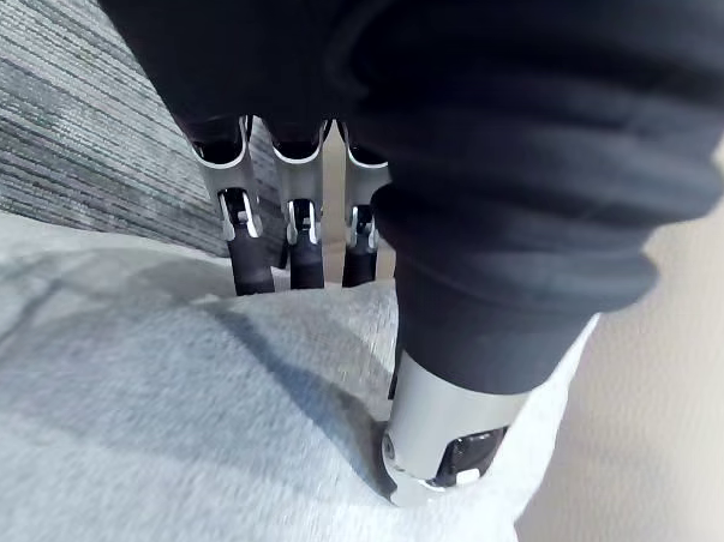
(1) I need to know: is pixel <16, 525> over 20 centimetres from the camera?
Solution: no
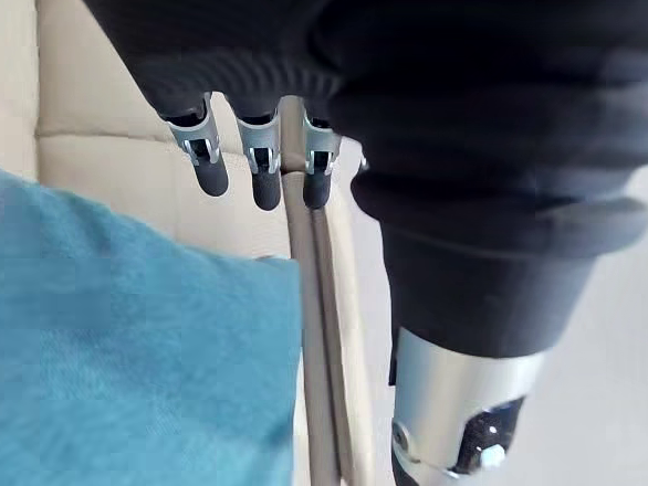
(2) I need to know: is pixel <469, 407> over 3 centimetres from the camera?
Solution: yes
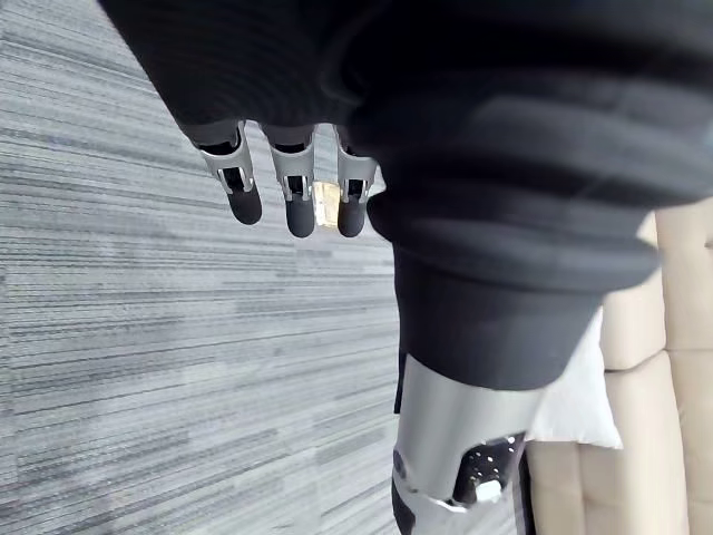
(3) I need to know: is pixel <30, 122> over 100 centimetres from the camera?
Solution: no
